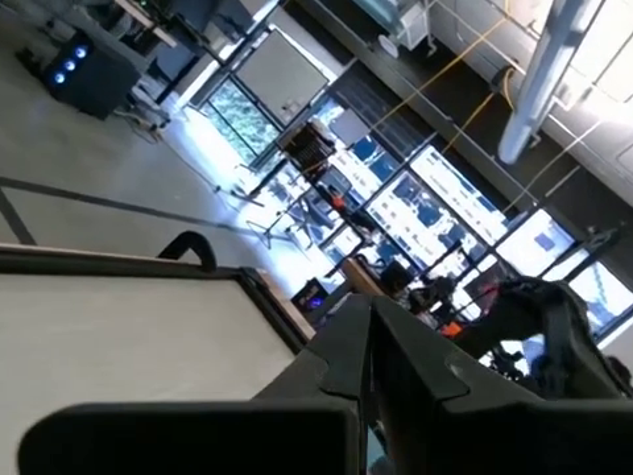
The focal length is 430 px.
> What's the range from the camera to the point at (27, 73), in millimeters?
2790 mm
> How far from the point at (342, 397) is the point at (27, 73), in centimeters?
348.1 cm
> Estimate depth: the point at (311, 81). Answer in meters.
4.327 m
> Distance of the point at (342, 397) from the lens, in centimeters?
5.8 cm
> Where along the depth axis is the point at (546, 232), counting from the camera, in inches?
156.7 in
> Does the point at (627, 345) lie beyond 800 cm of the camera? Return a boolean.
false
